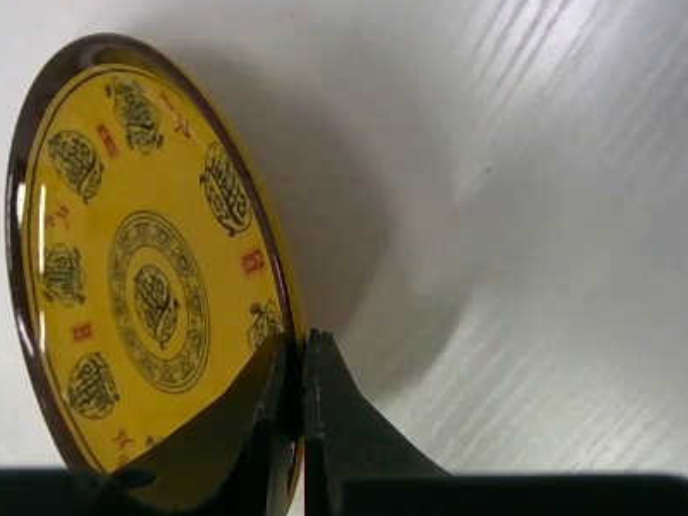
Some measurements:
Between the surface at (x=122, y=312) and the surface at (x=186, y=205), the one lying at greater depth is the surface at (x=122, y=312).
The estimated depth of the surface at (x=119, y=50) from the camera is 172 mm.
The distance from the surface at (x=88, y=183) to the surface at (x=119, y=50) is 46 mm.
Along the camera's viewing axis, the surface at (x=312, y=40) is 183 mm out.
The distance between the lens and the surface at (x=88, y=183) is 201 mm.
The real-world distance between the surface at (x=312, y=40) and the surface at (x=551, y=186) is approximately 74 mm.
